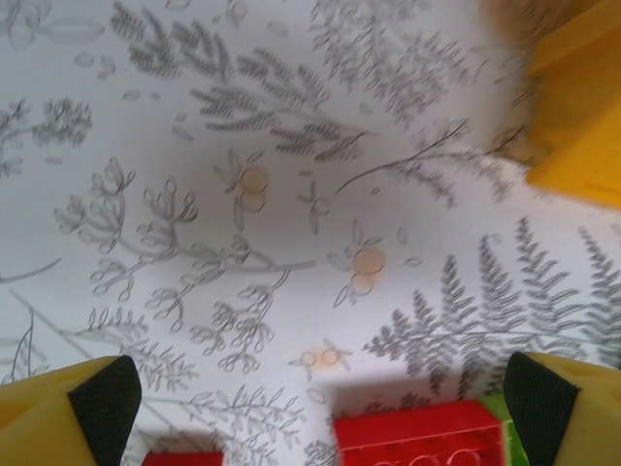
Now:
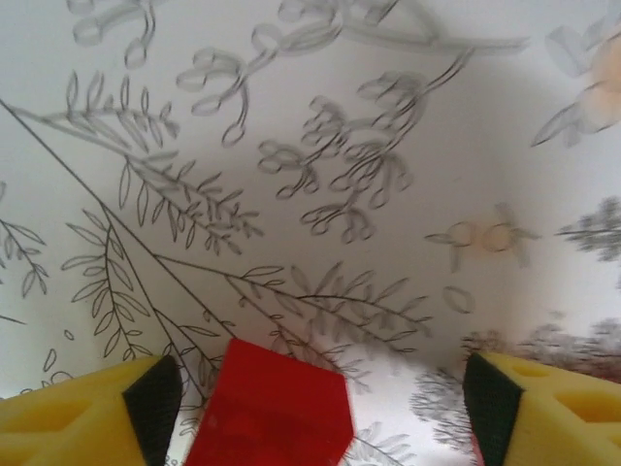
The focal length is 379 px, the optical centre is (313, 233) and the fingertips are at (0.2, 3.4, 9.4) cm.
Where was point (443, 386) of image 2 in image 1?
[323, 452]
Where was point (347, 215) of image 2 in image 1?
[243, 358]
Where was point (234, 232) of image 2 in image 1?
[182, 377]
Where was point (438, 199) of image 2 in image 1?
[290, 342]
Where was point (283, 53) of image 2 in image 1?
[197, 284]
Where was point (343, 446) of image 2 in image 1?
out of view
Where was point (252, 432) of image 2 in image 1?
out of view
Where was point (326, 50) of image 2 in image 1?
[218, 280]
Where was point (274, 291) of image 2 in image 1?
[208, 408]
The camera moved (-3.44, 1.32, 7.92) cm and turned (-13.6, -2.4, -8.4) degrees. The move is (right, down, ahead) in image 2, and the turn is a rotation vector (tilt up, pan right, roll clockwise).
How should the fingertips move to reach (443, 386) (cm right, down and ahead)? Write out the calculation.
Same point in image 1: (323, 452)
Lens distortion: small
Without the rotation = (323, 452) rotated by (13.6, 2.4, 8.4) degrees = (314, 345)
Disparity in x = 314 - 443 = -129 px
Pixels from centre = 314 - 313 = 1 px
Depth = (focal length * move right - pixels from centre * move ahead) / disparity = (379 * (-3.44) - 1 * 7.92) / (-129) = (-1303.76 - 7.92) / (-129) = -1311.68 / (-129) = 10.2 cm
Right of the camera = (x - centre x) * depth / focal length = (443 - 313) * 10.2 / 379 = 3.5 cm
Down from the camera = (y - centre y) * depth / focal length = (386 - 233) * 10.2 / 379 = 4.1 cm
From the fingertips = (right, down, depth) - fingertips = (3.5, 4.1, 10.2) - (0.2, 3.4, 9.4) = (3.3, 0.7, 0.8) cm
Between the fingers? maybe
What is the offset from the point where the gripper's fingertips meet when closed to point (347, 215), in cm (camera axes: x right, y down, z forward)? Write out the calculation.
Same point in image 1: (243, 358)
Lens distortion: small
Without the rotation = (243, 358) rotated by (13.6, 2.4, 8.4) degrees = (252, 254)
Disparity in x = 252 - 347 = -95 px
Pixels from centre = 252 - 313 = -61 px
Depth = (focal length * move right - pixels from centre * move ahead) / disparity = (379 * (-3.44) - (-61) * 7.92) / (-95) = (-1303.76 - (-483.12)) / (-95) = -820.64 / (-95) = 8.6 cm
Right of the camera = (x - centre x) * depth / focal length = (347 - 313) * 8.6 / 379 = 0.8 cm
Down from the camera = (y - centre y) * depth / focal length = (215 - 233) * 8.6 / 379 = -0.4 cm
From the fingertips = (right, down, depth) - fingertips = (0.8, -0.4, 8.6) - (0.2, 3.4, 9.4) = (0.6, -3.8, -0.8) cm
Between the fingers? no
